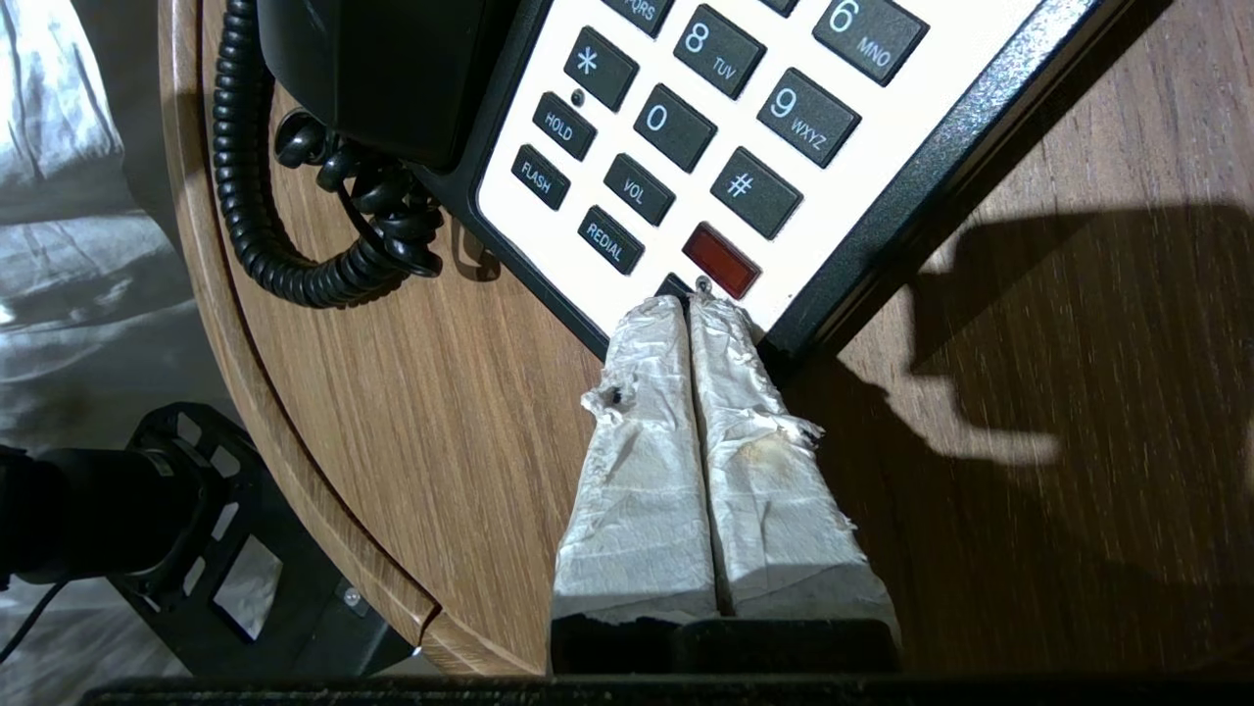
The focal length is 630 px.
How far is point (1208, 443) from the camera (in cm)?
11.6
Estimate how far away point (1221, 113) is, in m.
0.108
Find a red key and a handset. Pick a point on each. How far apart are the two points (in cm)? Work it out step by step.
Red key: pixel (721, 260), depth: about 11.8 cm
Handset: pixel (382, 68), depth: about 12.1 cm
Offset across the image: about 7.6 cm
Depth offset = 12.1 - 11.8 = 0.3 cm
Total distance = sqrt(offset across the image^2 + depth offset^2) = sqrt(7.6^2 + 0.3^2) = 7.6 cm
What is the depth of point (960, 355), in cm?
13.4
